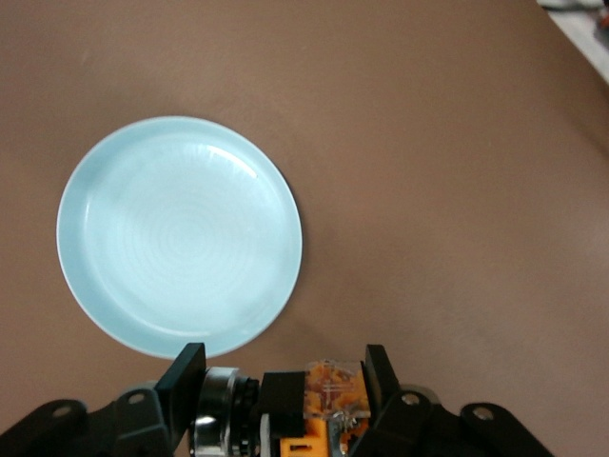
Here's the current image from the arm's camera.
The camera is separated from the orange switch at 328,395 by 12.9 cm.
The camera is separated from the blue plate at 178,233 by 28.8 cm.
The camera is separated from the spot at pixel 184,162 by 27.9 cm.
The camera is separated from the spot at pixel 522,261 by 30.3 cm.
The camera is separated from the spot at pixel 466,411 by 10.5 cm.
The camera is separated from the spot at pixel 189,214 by 28.6 cm.
